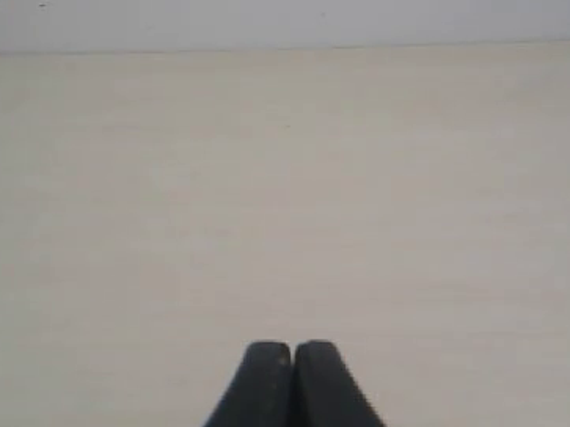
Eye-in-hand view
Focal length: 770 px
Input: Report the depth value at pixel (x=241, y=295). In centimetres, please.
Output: 41.5 centimetres
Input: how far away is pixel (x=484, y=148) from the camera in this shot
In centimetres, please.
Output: 55.1 centimetres
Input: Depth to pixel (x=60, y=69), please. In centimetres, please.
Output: 65.2 centimetres
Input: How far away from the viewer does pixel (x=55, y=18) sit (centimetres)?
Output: 66.6 centimetres
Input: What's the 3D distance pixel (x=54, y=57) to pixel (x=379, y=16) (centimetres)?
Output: 28.9 centimetres
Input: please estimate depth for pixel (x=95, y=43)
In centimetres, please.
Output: 68.2 centimetres
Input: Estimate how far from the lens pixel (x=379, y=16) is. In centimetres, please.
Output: 68.7 centimetres
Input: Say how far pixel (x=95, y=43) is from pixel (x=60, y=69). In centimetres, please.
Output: 4.7 centimetres
